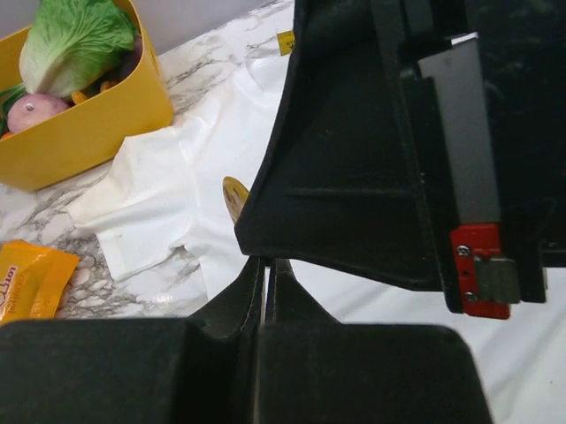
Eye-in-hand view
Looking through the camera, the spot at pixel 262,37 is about 58 centimetres away.
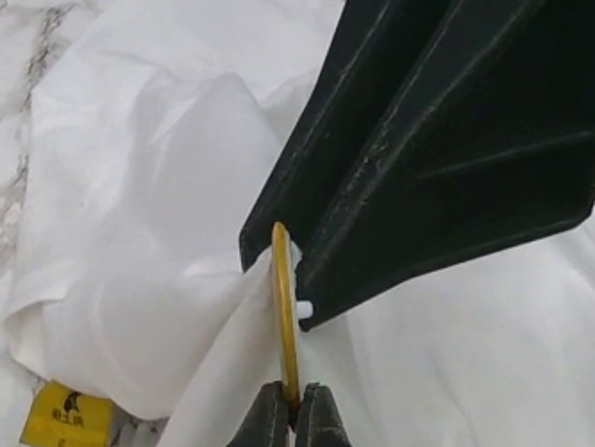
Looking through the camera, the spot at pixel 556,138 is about 16 centimetres away.
